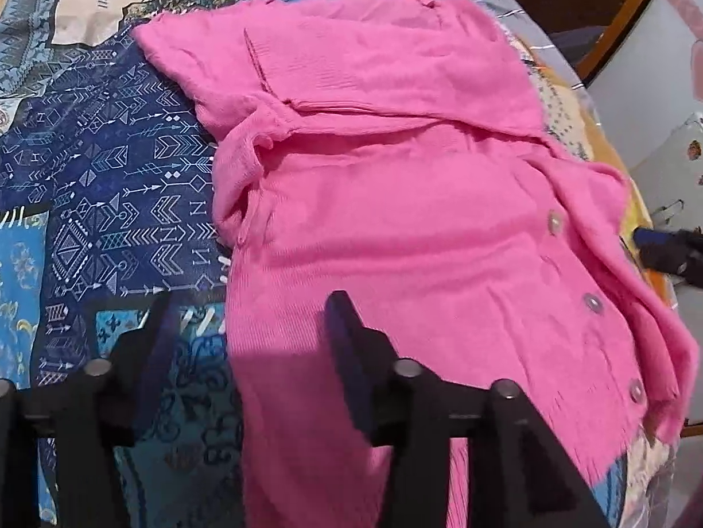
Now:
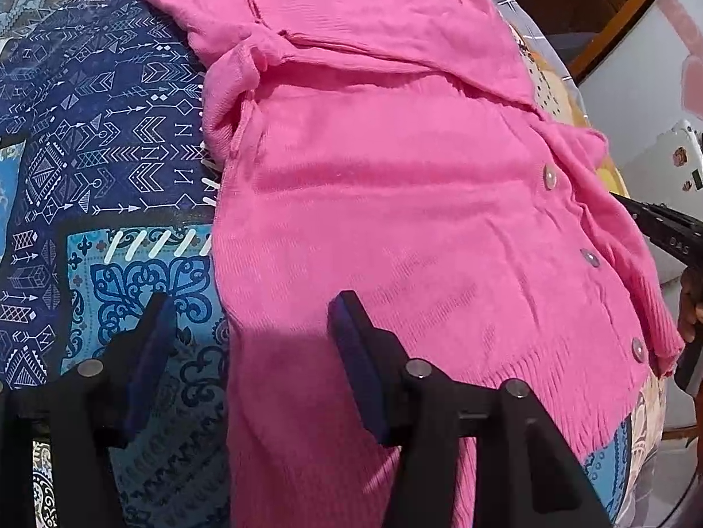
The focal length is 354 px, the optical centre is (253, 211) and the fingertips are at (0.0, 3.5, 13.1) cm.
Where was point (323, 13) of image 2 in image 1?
[328, 70]
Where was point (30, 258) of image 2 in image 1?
[63, 330]
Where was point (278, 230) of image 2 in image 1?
[287, 305]
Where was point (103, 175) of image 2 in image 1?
[127, 258]
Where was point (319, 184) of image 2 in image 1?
[327, 260]
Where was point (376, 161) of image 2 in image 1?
[382, 235]
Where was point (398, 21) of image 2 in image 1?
[404, 71]
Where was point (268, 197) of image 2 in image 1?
[277, 274]
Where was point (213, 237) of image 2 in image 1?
[227, 312]
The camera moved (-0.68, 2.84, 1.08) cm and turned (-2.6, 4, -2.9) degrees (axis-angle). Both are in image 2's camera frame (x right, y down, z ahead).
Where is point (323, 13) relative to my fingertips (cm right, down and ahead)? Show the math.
Same point in image 1: (328, 70)
Lens distortion: too large to triangulate
Estimated depth ≈ 19.1 cm
Right of the camera ≈ 4.4 cm
Down from the camera ≈ -12.2 cm
Offset = (right, down, depth) - fingertips = (4.4, -12.2, 19.1) - (0.0, 3.5, 13.1) = (4.4, -15.7, 6.0) cm
Between the fingers? no
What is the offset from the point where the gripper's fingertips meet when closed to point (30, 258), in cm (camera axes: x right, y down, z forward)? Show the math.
Same point in image 1: (63, 330)
Lens distortion: too large to triangulate
Estimated depth ≈ 14.7 cm
Right of the camera ≈ -10.9 cm
Down from the camera ≈ 2.3 cm
Offset = (right, down, depth) - fingertips = (-10.9, 2.3, 14.7) - (0.0, 3.5, 13.1) = (-10.9, -1.2, 1.6) cm
Between the fingers? no
